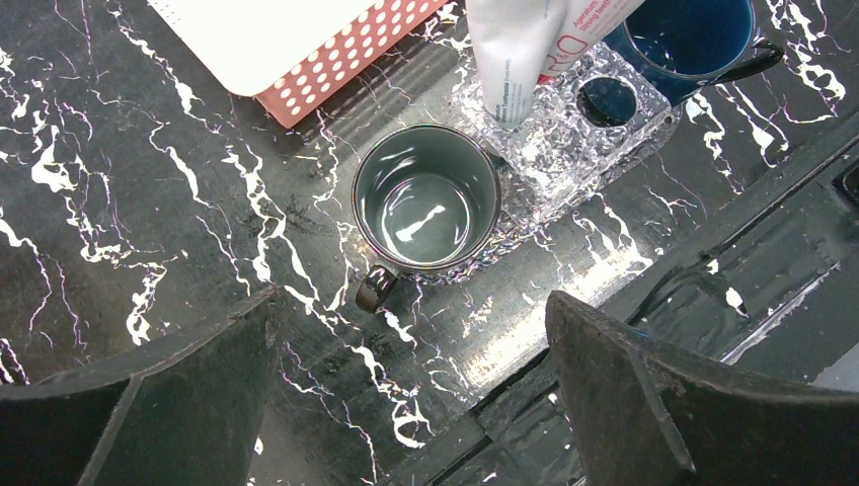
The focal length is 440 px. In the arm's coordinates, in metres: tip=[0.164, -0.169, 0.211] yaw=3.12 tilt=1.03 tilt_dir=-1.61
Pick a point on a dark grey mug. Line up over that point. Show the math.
Dark grey mug: pixel (424, 186)
Where the gripper would land: (413, 308)
Offset right in the image ≈ 0.009 m
Offset up in the image ≈ 0.093 m
Image right, in the arm's axes = (cos(yaw), sin(yaw)) = (cos(3.12), sin(3.12)) = (-1.000, 0.022)
Image up, in the arm's axes = (-sin(yaw), cos(yaw)) = (-0.022, -1.000)
Move = offset right × image right + offset up × image up = 0.009 × (-1.000, 0.022) + 0.093 × (-0.022, -1.000) = (-0.011, -0.093) m
Goal = tip + move = (0.164, -0.169) + (-0.011, -0.093) = (0.153, -0.262) m
Distance to move = √((-0.011)² + (-0.093)²) = 0.094 m
Lined up to begin with (within 0.02 m)? 0.094 ≥ 0.02, so no
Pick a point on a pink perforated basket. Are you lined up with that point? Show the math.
Pink perforated basket: pixel (347, 53)
Where the gripper would land: (413, 308)
Offset right in the image ≈ -0.049 m
Offset up in the image ≈ 0.187 m
Image right, in the arm's axes = (cos(yaw), sin(yaw)) = (cos(3.12), sin(3.12)) = (-1.000, 0.022)
Image up, in the arm's axes = (-sin(yaw), cos(yaw)) = (-0.022, -1.000)
Move = offset right × image right + offset up × image up = -0.049 × (-1.000, 0.022) + 0.187 × (-0.022, -1.000) = (0.045, -0.188) m
Goal = tip + move = (0.164, -0.169) + (0.045, -0.188) = (0.209, -0.357) m
Distance to move = √(0.045² + (-0.188)²) = 0.193 m
Lined up (within 0.02 m)? 0.193 ≥ 0.02, so no
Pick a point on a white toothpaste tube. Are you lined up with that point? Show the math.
White toothpaste tube: pixel (573, 39)
Where the gripper would land: (413, 308)
Offset right in the image ≈ 0.074 m
Offset up in the image ≈ 0.122 m
Image right, in the arm's axes = (cos(yaw), sin(yaw)) = (cos(3.12), sin(3.12)) = (-1.000, 0.022)
Image up, in the arm's axes = (-sin(yaw), cos(yaw)) = (-0.022, -1.000)
Move = offset right × image right + offset up × image up = 0.074 × (-1.000, 0.022) + 0.122 × (-0.022, -1.000) = (-0.077, -0.120) m
Goal = tip + move = (0.164, -0.169) + (-0.077, -0.120) = (0.087, -0.289) m
Distance to move = √((-0.077)² + (-0.120)²) = 0.143 m
Lined up (within 0.02 m)? 0.143 ≥ 0.02, so no
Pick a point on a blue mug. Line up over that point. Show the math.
Blue mug: pixel (681, 39)
Where the gripper would land: (413, 308)
Offset right in the image ≈ 0.213 m
Offset up in the image ≈ 0.210 m
Image right, in the arm's axes = (cos(yaw), sin(yaw)) = (cos(3.12), sin(3.12)) = (-1.000, 0.022)
Image up, in the arm's axes = (-sin(yaw), cos(yaw)) = (-0.022, -1.000)
Move = offset right × image right + offset up × image up = 0.213 × (-1.000, 0.022) + 0.210 × (-0.022, -1.000) = (-0.218, -0.205) m
Goal = tip + move = (0.164, -0.169) + (-0.218, -0.205) = (-0.054, -0.374) m
Distance to move = √((-0.218)² + (-0.205)²) = 0.299 m
Lined up to begin with (within 0.02 m)? 0.299 ≥ 0.02, so no
